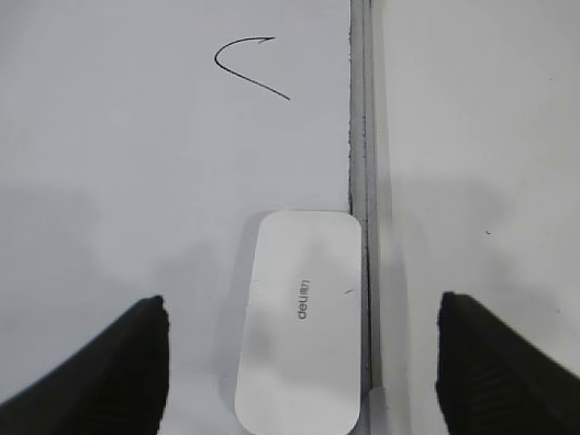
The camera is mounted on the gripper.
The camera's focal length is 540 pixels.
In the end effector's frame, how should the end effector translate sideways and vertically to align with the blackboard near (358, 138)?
right: 0.049m and down: 0.040m
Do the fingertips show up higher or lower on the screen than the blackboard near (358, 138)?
lower
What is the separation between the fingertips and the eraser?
0.161m
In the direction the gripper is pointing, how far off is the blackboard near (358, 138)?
0.287m
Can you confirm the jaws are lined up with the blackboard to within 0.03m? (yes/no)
no
